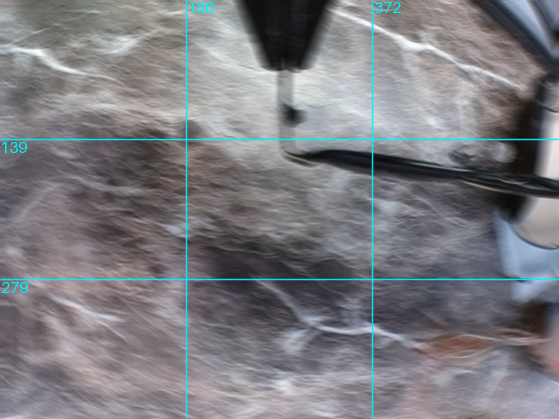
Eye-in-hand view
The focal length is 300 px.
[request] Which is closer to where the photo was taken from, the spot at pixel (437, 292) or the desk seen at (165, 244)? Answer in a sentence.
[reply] Measured from the camera, the closer of the spot at pixel (437, 292) and the desk seen at (165, 244) is the desk seen at (165, 244).
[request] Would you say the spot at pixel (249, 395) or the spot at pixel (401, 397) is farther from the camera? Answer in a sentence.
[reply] As for the spot at pixel (249, 395) and the spot at pixel (401, 397), the farther away is the spot at pixel (401, 397).
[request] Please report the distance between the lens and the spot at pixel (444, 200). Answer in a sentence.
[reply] Looking through the camera, the spot at pixel (444, 200) is about 20.6 cm away.
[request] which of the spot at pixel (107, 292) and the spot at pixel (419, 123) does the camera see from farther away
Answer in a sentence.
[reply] Of the spot at pixel (107, 292) and the spot at pixel (419, 123), the one with the larger depth is the spot at pixel (419, 123).
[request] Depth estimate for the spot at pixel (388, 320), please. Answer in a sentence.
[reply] Along the camera's viewing axis, the spot at pixel (388, 320) is 19.4 cm out.
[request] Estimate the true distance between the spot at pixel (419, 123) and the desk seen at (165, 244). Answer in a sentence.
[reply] The actual distance between the spot at pixel (419, 123) and the desk seen at (165, 244) is close to 19.1 cm.
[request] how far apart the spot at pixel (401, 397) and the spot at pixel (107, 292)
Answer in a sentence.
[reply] The straight-line distance between the spot at pixel (401, 397) and the spot at pixel (107, 292) is 23.2 cm.
